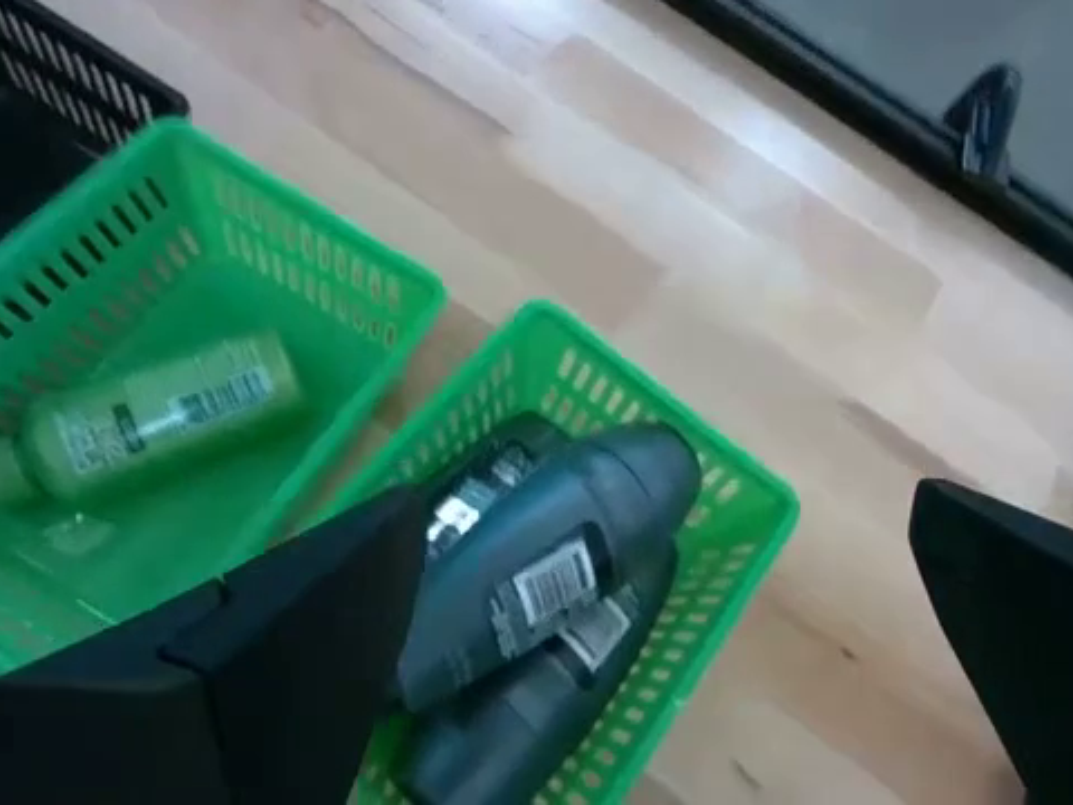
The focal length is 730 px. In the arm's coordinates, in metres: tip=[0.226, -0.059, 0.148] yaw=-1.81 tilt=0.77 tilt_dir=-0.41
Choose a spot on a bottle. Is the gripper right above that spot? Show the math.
Bottle: pixel (108, 432)
Spot straight below the gripper: (594, 610)
Gap right in the image ≈ -0.151 m
Gap up in the image ≈ 0.052 m
Image right, in the arm's axes = (cos(yaw), sin(yaw)) = (cos(-1.81), sin(-1.81)) = (-0.237, -0.972)
Image up, in the arm's axes = (-sin(yaw), cos(yaw)) = (0.972, -0.237)
Move = gap right · image right + gap up · image up = -0.151 · (-0.237, -0.972) + 0.052 · (0.972, -0.237) = (0.086, 0.134) m
Target = tip + move = (0.226, -0.059) + (0.086, 0.134) = (0.312, 0.075) m
Length of the move = √(0.086² + 0.134²) = 0.159 m
Lined up (within 0.02 m)? 0.159 ≥ 0.02, so no
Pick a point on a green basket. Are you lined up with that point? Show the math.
Green basket: pixel (182, 253)
Spot straight below the gripper: (594, 610)
Gap right in the image ≈ -0.151 m
Gap up in the image ≈ 0.128 m
Image right, in the arm's axes = (cos(yaw), sin(yaw)) = (cos(-1.81), sin(-1.81)) = (-0.237, -0.972)
Image up, in the arm's axes = (-sin(yaw), cos(yaw)) = (0.972, -0.237)
Move = gap right · image right + gap up · image up = -0.151 · (-0.237, -0.972) + 0.128 · (0.972, -0.237) = (0.160, 0.116) m
Target = tip + move = (0.226, -0.059) + (0.160, 0.116) = (0.386, 0.057) m
Length of the move = √(0.160² + 0.116²) = 0.198 m
Lined up (within 0.02 m)? 0.198 ≥ 0.02, so no
